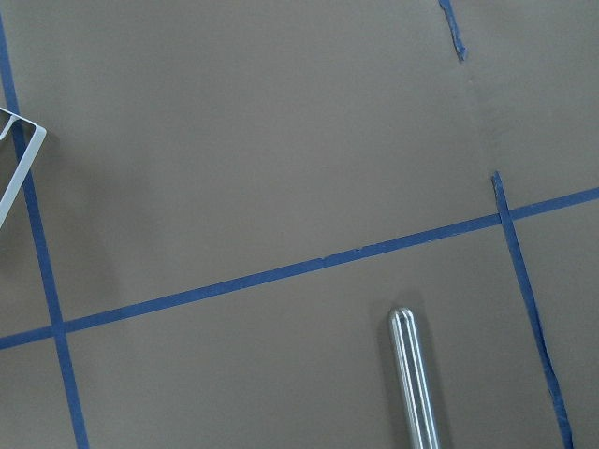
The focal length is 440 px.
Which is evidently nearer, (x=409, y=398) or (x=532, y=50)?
(x=409, y=398)

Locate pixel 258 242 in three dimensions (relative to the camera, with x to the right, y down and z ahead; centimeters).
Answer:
(-3.6, 1.4, 37.9)

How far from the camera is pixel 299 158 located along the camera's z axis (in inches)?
15.16

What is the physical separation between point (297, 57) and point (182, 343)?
0.27 m

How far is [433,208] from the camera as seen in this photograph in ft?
1.26

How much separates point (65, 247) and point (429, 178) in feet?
1.06

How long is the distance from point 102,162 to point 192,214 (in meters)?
0.09

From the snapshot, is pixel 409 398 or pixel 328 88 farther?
pixel 328 88

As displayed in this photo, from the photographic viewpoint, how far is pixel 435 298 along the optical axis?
37.8 centimetres

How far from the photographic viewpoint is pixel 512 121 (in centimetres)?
39.0

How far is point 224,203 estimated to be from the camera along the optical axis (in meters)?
0.38

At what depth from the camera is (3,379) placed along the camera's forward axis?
1.205 ft

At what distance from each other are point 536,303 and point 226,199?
28.6 cm

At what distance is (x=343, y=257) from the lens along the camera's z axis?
37.9 cm

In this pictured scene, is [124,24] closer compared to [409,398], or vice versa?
[409,398]

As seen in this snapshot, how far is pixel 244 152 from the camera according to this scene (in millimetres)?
385

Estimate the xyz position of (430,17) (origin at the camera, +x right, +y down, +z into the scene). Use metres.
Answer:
(0.119, -0.192, 0.396)

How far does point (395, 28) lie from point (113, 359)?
383mm

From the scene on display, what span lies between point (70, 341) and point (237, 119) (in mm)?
239

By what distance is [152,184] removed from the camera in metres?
0.38

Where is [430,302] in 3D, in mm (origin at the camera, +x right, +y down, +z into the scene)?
(113, 65, 377)
